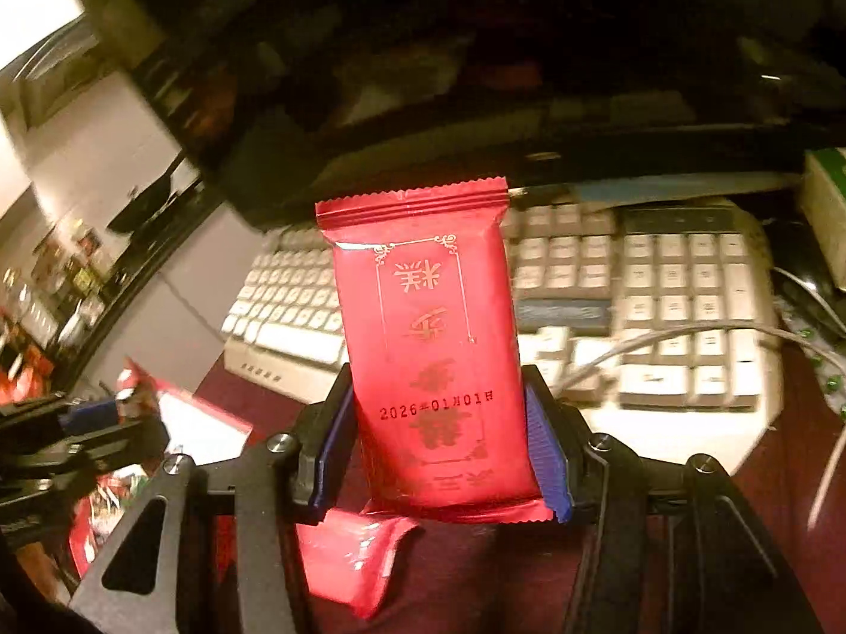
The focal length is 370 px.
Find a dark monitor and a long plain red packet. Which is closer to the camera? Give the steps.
Dark monitor: at (489, 45), depth ≈ 17.1 cm
Long plain red packet: at (435, 356), depth ≈ 10.2 cm
Comparison: 10.2 < 17.1
Answer: long plain red packet
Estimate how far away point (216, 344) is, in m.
0.951
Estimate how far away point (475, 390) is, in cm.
10.0
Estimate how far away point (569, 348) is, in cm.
17.1
